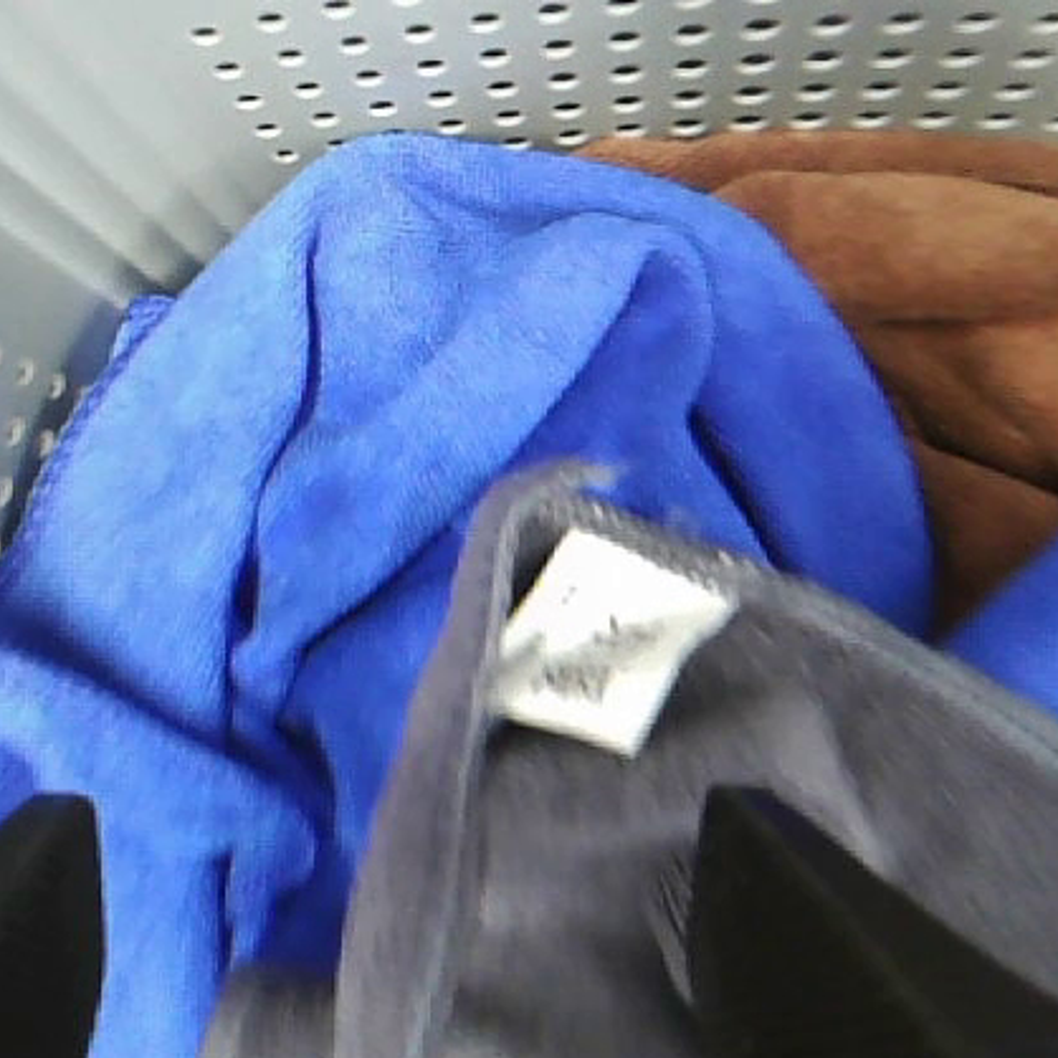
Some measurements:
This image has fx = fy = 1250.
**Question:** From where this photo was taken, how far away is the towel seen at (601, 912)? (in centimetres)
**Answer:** About 16.5 centimeters

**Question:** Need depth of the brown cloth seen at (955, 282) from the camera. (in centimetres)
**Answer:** About 20.9 centimeters

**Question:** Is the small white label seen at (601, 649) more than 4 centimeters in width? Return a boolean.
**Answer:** False

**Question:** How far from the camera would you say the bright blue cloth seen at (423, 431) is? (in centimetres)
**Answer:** About 19.4 centimeters

